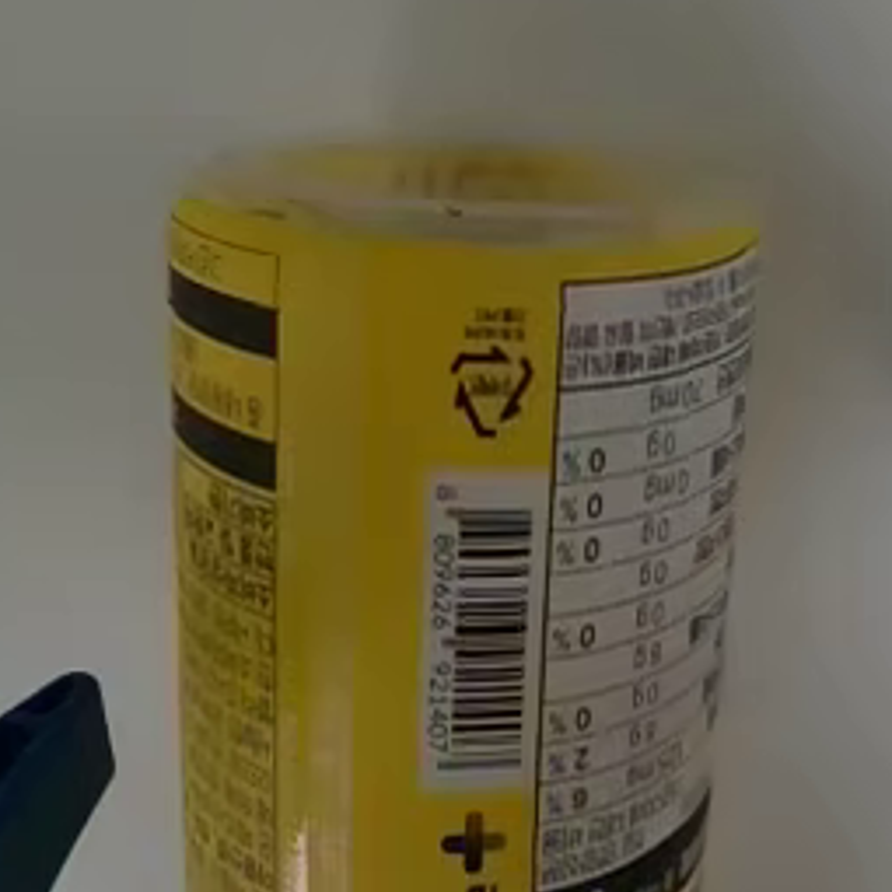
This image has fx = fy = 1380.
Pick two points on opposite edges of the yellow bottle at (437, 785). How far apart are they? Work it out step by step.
Physical span: about 5.7 cm
Edge pixels: (187, 785), (708, 785)
Span in the image = 708 - 187 = 521 px
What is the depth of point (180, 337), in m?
0.137
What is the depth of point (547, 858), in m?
0.139
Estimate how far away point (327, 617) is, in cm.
13.1
